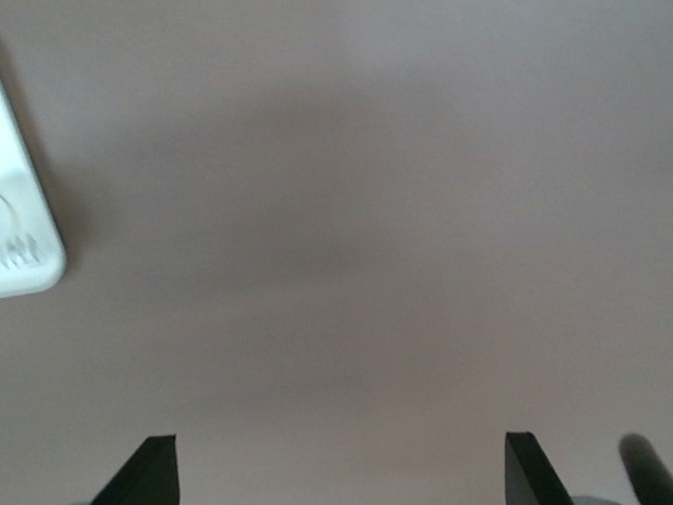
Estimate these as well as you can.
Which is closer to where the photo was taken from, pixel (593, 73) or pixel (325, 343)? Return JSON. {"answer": "pixel (593, 73)"}
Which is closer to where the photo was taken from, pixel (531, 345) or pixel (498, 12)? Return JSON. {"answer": "pixel (498, 12)"}
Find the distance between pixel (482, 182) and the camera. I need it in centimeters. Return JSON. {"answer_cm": 43.4}
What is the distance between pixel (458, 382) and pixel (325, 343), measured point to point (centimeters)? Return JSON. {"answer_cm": 12.6}
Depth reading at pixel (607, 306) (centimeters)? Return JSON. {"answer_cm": 45.8}
